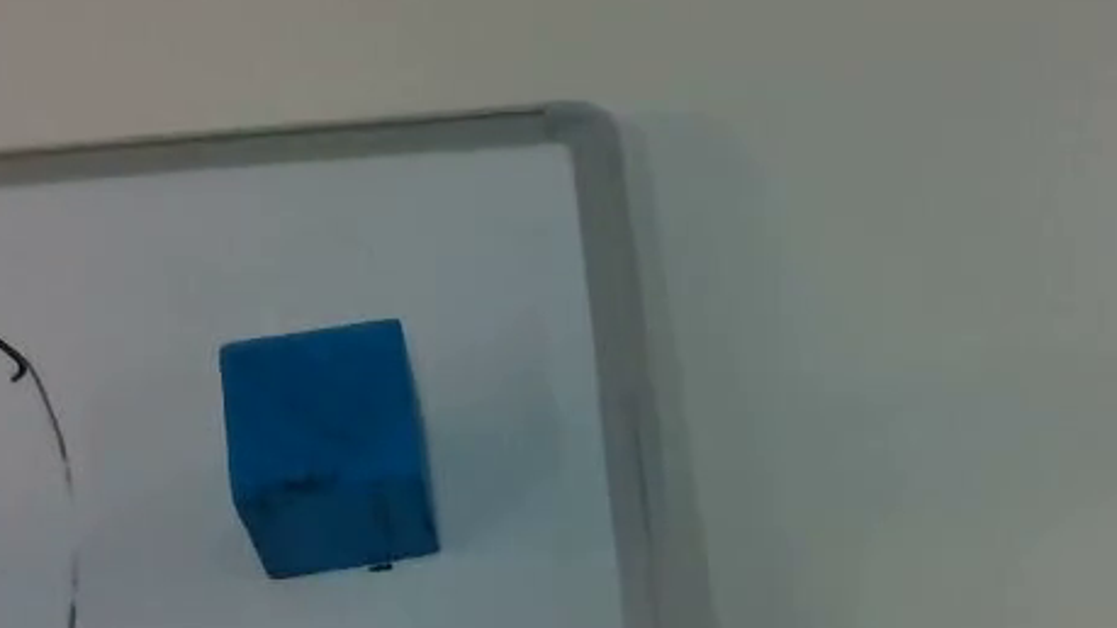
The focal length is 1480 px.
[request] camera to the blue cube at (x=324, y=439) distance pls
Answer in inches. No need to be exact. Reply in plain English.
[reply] The depth of the blue cube at (x=324, y=439) is 15 in.
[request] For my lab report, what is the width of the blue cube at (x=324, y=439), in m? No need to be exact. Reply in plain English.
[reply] The physical width of the blue cube at (x=324, y=439) comes out to 0.05 m.
